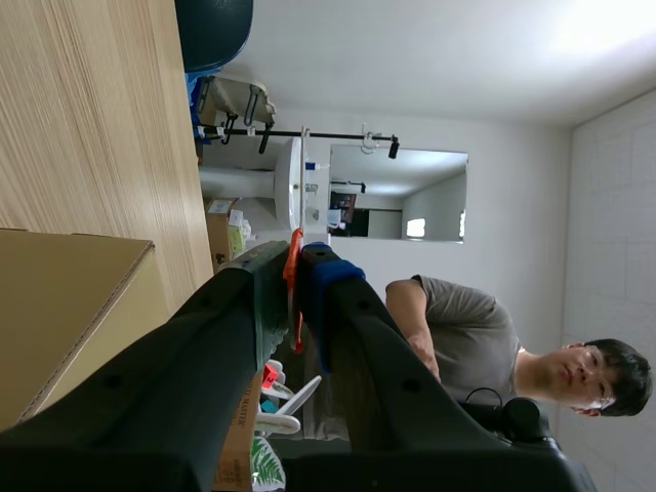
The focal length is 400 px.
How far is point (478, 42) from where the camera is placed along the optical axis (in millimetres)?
1645

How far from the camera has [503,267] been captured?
255.0 cm

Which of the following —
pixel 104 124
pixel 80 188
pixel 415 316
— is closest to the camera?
pixel 80 188

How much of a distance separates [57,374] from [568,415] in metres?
2.971

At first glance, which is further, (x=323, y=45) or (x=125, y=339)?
(x=323, y=45)

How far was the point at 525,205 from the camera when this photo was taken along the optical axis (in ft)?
8.297

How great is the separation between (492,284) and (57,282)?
2.661m

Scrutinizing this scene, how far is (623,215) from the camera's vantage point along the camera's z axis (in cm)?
207.9

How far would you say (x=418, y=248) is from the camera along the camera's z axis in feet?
8.399

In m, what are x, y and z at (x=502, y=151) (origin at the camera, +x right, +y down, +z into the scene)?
(1.063, -0.582, 2.513)

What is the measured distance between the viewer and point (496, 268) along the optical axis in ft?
8.370

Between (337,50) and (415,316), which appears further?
(337,50)

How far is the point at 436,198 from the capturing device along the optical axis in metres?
2.690

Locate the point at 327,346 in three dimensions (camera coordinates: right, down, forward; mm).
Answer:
(-2, 27, 105)

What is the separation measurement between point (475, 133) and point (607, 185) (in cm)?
79.2

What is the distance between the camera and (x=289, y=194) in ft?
7.188

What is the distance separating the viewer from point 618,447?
2.070m

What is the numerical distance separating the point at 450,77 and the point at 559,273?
1451 millimetres

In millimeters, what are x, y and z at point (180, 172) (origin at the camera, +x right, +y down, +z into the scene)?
(-187, -87, 488)

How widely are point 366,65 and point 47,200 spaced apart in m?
1.850

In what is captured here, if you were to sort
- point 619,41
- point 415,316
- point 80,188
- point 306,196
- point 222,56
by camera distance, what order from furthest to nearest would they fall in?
1. point 306,196
2. point 619,41
3. point 415,316
4. point 222,56
5. point 80,188

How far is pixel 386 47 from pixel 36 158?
173.4cm
